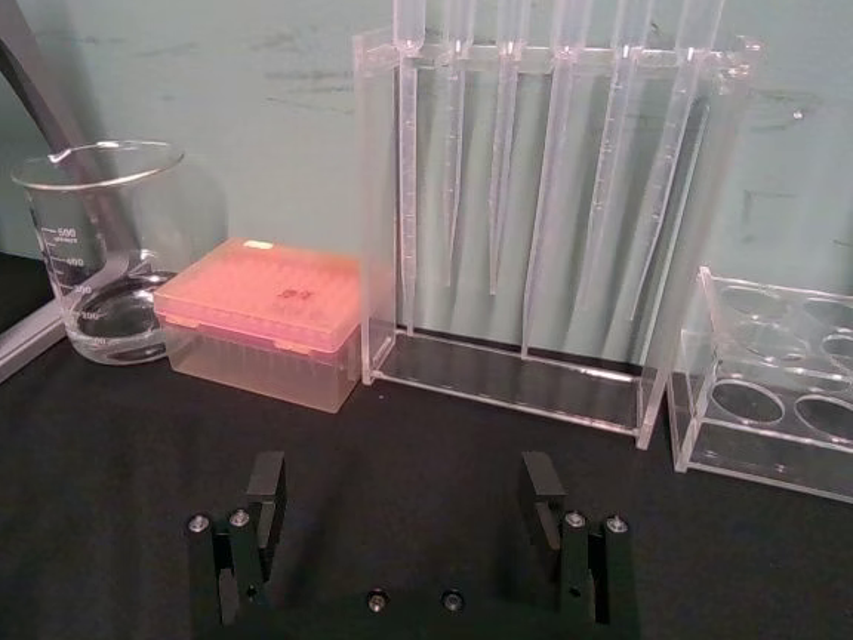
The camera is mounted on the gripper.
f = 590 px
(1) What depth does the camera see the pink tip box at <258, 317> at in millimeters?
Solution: ~310 millimeters
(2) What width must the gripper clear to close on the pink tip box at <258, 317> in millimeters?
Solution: ~118 millimeters
